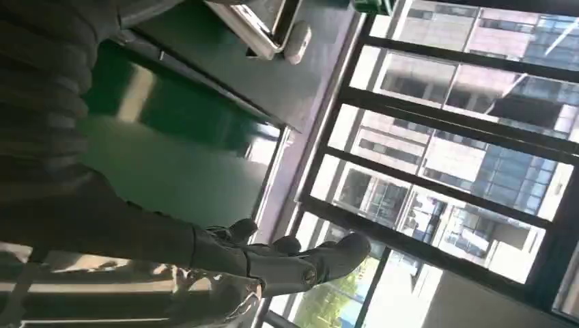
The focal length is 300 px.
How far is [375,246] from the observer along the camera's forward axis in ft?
8.580

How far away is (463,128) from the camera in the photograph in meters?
2.533

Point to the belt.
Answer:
(171,157)

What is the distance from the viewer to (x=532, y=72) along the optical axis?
2.389m

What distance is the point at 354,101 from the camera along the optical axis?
2.951 meters

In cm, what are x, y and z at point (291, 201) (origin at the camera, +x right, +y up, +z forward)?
(1.2, -34.1, 287.6)

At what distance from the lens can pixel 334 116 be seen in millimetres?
3011

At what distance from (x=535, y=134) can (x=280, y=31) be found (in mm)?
2689

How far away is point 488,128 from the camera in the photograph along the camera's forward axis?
2454mm

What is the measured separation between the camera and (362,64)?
3.005 m

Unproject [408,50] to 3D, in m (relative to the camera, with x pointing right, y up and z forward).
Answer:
(1.148, 1.121, 2.842)

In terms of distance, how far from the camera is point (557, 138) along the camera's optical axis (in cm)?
225.0
